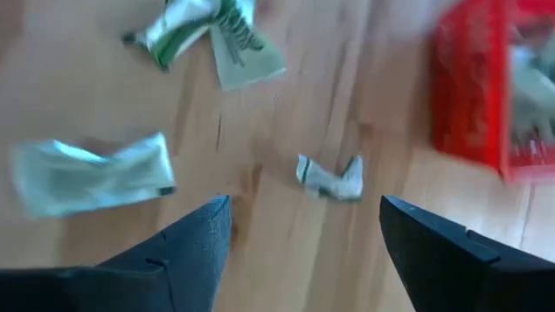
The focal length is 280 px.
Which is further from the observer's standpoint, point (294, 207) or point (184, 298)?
point (294, 207)

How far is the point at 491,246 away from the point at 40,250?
0.566 feet

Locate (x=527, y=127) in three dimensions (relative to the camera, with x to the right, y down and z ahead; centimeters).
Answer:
(14.2, -1.6, 15.8)

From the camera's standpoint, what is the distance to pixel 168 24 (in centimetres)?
13.3

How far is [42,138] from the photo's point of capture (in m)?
0.128

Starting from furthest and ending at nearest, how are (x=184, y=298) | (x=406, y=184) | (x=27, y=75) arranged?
(x=406, y=184) > (x=27, y=75) > (x=184, y=298)

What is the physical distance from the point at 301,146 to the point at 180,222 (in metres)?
0.096

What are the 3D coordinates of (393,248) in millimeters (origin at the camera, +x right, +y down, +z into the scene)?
(39, 31, 95)

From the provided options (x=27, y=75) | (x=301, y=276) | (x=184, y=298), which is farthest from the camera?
(x=301, y=276)

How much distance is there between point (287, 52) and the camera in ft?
0.525

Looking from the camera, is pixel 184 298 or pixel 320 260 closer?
pixel 184 298

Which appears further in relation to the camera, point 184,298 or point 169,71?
point 169,71

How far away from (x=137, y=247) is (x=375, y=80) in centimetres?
16.1

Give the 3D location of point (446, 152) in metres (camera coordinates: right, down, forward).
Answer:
(0.105, -0.002, 0.173)

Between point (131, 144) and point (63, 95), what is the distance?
0.118 feet

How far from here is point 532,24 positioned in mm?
188

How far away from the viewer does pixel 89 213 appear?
5.28 inches

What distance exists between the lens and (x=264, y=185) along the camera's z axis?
0.159 meters

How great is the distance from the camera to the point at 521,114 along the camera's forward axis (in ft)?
0.513

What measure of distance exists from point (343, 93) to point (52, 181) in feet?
0.512

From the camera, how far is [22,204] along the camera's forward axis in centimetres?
12.7

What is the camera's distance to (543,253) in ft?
0.759

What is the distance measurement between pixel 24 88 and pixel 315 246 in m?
0.165
